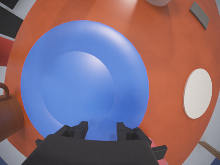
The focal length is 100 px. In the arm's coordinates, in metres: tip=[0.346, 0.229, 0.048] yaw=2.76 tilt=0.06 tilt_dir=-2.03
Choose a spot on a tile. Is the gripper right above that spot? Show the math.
Tile: at (197, 15)
Spot straight below the gripper: (103, 117)
Error right in the picture ≈ 0.211 m
Error up in the picture ≈ 0.205 m
Picture right, in the arm's axes = (cos(yaw), sin(yaw)) = (cos(2.76), sin(2.76)) = (-0.928, 0.372)
Picture up, in the arm's axes = (-sin(yaw), cos(yaw)) = (-0.372, -0.928)
Move = error right × picture right + error up × picture up = 0.211 × (-0.928, 0.372) + 0.205 × (-0.372, -0.928) = (-0.272, -0.112) m
New position = tip + move = (0.346, 0.229) + (-0.272, -0.112) = (0.074, 0.117) m
Distance to move = √((-0.272)² + (-0.112)²) = 0.294 m
Lined up (within 0.02 m)? 0.294 ≥ 0.02, so no
